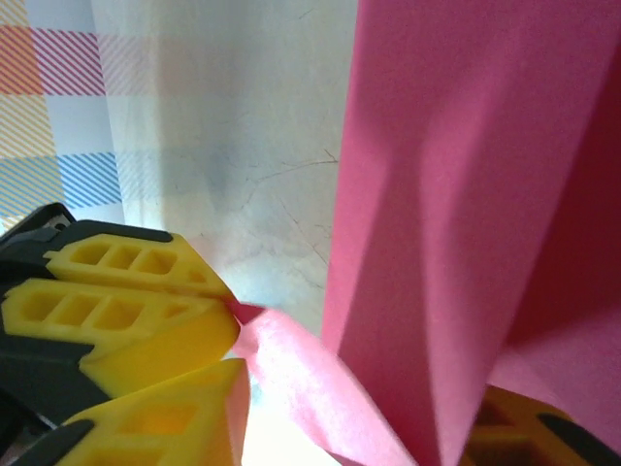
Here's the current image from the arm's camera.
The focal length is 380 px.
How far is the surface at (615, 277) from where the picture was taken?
roughly 7.3 cm

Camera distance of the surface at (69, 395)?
roughly 10.2 cm

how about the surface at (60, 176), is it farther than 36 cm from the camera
yes

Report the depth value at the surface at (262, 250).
roughly 20.3 cm

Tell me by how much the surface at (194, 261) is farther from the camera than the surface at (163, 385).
roughly 4.9 cm

